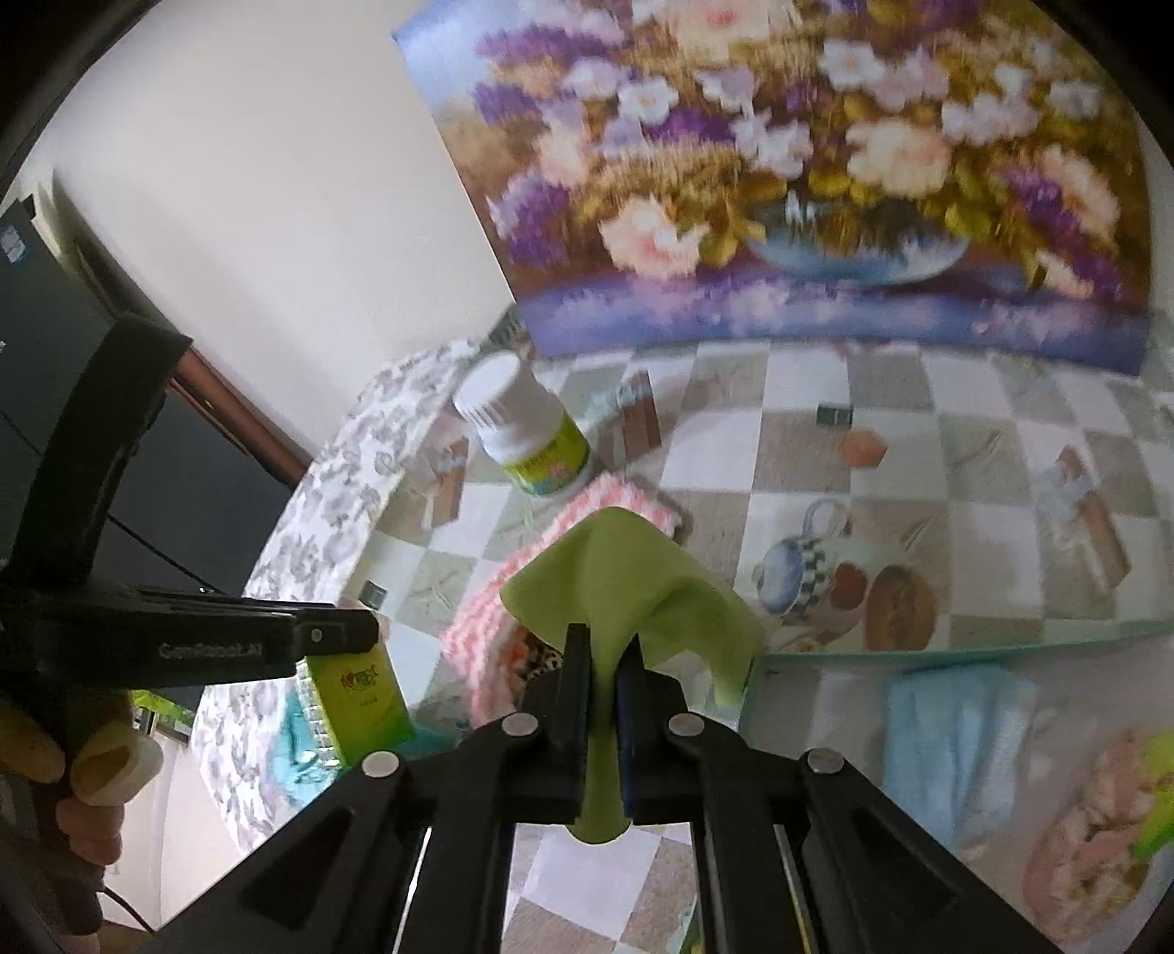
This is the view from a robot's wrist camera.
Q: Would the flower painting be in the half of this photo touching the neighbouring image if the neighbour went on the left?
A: No
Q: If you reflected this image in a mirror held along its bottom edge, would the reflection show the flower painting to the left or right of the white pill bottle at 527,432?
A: Right
